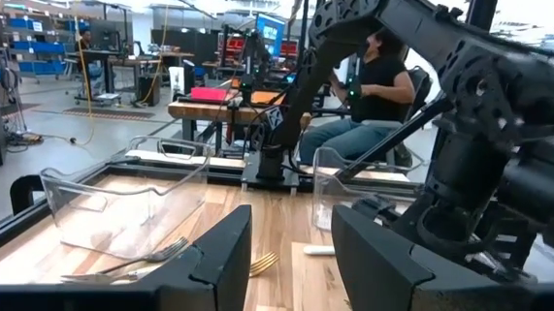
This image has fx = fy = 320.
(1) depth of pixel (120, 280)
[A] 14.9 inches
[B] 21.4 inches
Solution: A
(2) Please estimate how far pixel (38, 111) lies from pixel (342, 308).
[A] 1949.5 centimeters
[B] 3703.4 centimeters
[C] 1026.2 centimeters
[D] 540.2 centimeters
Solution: D
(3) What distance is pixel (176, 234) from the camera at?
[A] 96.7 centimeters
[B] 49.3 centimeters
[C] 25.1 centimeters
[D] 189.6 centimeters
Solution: B
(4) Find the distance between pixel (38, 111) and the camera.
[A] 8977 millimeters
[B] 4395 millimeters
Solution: B
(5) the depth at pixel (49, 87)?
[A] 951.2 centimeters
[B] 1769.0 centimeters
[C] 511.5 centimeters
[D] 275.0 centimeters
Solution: C
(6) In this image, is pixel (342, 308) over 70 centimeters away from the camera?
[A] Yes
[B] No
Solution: B
